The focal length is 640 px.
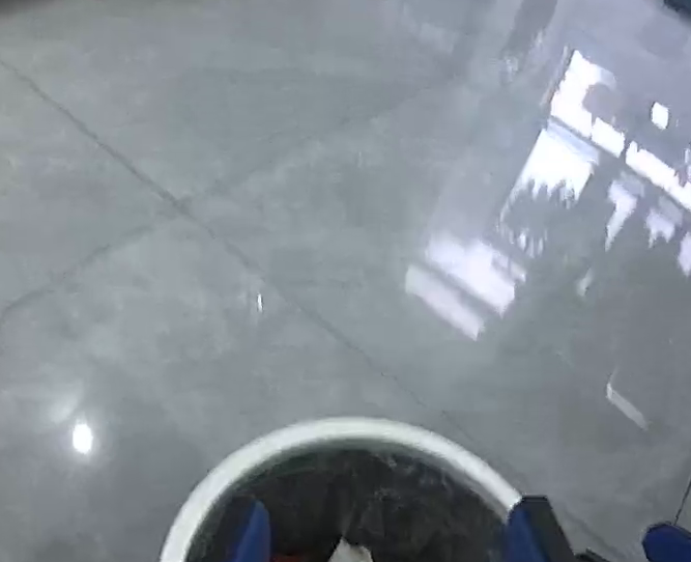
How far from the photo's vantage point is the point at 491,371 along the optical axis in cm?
81.5

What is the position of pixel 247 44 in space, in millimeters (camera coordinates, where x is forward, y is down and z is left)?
(1283, -506, 213)

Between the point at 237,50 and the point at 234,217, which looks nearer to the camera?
the point at 234,217

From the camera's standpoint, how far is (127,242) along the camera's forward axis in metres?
0.83

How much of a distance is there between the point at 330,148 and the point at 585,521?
0.71m

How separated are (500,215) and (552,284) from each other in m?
0.16

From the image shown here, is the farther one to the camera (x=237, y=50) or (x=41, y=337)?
(x=237, y=50)

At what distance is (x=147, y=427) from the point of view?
25.62 inches

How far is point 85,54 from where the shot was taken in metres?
1.14

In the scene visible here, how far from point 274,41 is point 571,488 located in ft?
3.50

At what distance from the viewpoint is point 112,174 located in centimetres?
91.5

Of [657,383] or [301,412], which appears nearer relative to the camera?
[301,412]

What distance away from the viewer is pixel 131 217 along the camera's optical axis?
86.0 centimetres

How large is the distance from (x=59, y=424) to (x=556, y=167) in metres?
1.02

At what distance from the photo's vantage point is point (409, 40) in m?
1.47

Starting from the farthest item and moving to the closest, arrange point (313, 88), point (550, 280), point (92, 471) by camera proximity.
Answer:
point (313, 88)
point (550, 280)
point (92, 471)

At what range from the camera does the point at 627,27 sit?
7.083 feet

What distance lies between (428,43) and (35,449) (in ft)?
4.20

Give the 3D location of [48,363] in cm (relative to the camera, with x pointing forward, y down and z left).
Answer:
(67.5, 8.8, 34.5)

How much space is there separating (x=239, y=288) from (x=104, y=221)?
0.23 meters

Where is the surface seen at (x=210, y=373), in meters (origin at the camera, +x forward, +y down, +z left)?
(0.718, 0.105, 0.156)

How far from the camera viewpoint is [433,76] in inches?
53.67

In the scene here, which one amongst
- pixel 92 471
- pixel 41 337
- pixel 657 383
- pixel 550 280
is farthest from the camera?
pixel 550 280
